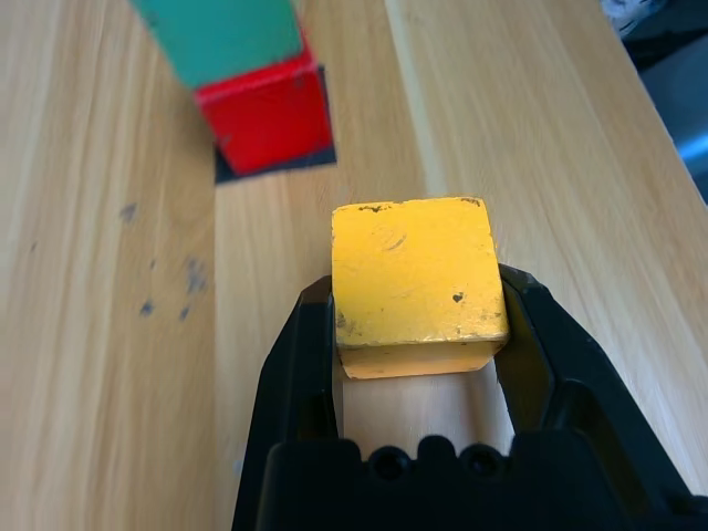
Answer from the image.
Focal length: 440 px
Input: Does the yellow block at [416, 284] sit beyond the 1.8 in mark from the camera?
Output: yep
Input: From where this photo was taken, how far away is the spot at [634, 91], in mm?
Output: It's 178 mm away.
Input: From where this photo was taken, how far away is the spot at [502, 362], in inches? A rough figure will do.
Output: 4 in or so.
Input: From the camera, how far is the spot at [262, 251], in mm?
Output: The spot at [262, 251] sits about 164 mm away.
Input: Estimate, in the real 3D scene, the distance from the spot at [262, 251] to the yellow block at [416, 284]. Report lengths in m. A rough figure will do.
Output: Roughly 0.08 m in a straight line.
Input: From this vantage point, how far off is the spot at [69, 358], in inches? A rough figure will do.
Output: It's 6 in away.
